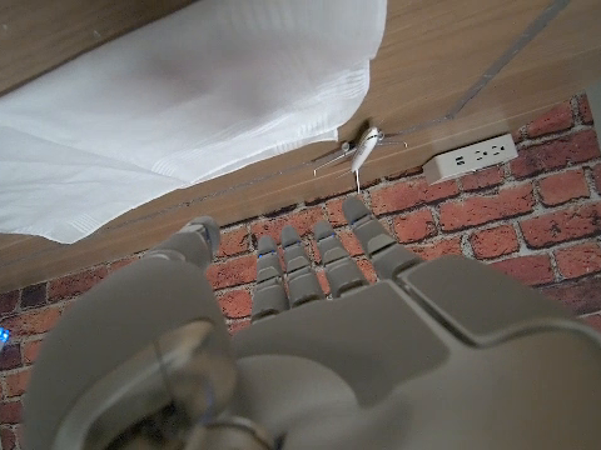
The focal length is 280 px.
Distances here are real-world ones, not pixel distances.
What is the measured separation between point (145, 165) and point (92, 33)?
14.1 cm

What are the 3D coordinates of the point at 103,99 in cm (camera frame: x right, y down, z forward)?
(-12.0, -7.0, 15.6)

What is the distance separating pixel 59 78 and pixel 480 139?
65.9cm

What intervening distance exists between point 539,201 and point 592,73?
31.9 cm

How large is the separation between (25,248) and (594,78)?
83.9 cm

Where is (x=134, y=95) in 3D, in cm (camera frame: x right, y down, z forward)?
(-10.4, -7.4, 16.3)

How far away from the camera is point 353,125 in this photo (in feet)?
1.059

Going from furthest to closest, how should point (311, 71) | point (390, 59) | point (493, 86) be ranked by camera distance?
1. point (493, 86)
2. point (390, 59)
3. point (311, 71)

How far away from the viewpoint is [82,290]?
2.233 feet

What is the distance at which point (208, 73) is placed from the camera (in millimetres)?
167

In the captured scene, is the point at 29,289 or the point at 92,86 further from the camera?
the point at 29,289

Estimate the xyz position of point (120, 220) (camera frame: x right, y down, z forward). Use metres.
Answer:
(-0.279, -0.006, 0.397)

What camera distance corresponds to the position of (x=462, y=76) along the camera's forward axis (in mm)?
293

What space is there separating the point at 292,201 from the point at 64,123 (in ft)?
1.591

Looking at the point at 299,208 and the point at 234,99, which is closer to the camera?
the point at 234,99

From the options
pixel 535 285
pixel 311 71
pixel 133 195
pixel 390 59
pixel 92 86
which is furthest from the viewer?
pixel 535 285

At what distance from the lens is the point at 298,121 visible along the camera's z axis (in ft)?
0.850

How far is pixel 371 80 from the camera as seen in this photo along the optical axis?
244 mm

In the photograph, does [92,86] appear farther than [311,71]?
No

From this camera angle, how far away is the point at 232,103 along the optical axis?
20.3 centimetres

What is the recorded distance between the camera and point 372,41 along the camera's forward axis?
19.2 cm

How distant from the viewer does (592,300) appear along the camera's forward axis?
646 mm

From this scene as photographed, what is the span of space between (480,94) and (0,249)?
659 mm
